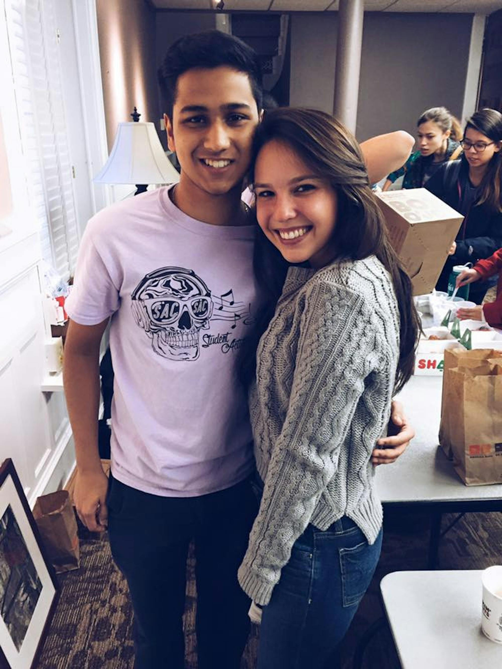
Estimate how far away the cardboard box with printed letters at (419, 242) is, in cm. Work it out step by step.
Edges: (419, 188), (419, 295)
True span ~ 29.9 cm
Span in the image = 295 - 188 = 107 px
Focal length ~ 550 px
Depth = focal length * true span / span in the image = 550 * 29.9 / 107 = 153.7 cm
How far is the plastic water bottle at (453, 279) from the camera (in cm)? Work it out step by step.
Edges: (463, 265), (459, 299)
True span ~ 14.9 cm
Span in the image = sqrt((463 - 459)**2 + (299 - 265)**2) = 34 px
Depth = focal length * true span / span in the image = 550 * 14.9 / 34 = 241.0 cm
